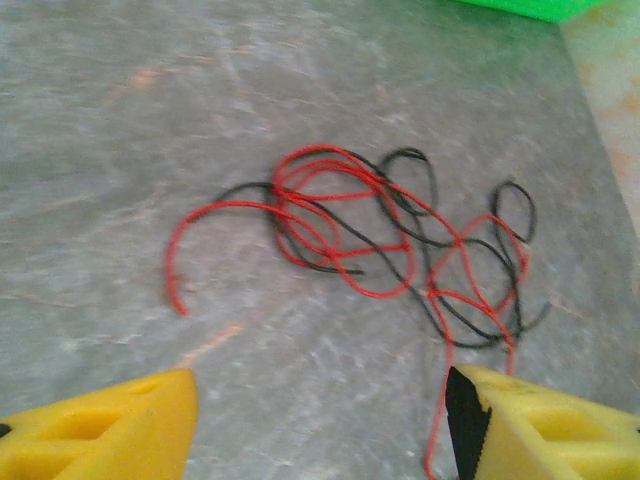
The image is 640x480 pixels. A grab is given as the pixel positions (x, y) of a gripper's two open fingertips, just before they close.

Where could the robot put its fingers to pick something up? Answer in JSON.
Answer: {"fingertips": [[353, 256], [389, 167]]}

